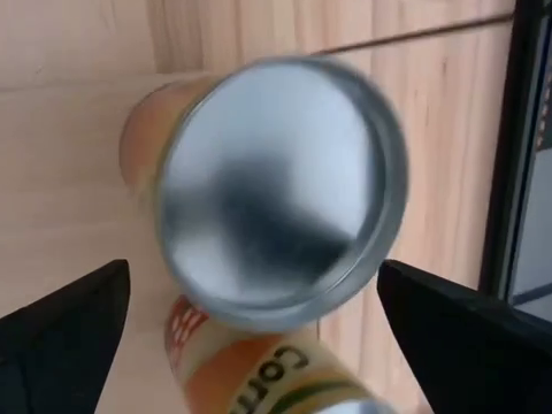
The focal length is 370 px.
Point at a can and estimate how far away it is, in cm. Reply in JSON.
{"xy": [265, 150], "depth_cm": 8.8}
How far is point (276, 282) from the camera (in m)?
0.097
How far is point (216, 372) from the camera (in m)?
0.142
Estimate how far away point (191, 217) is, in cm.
8.7
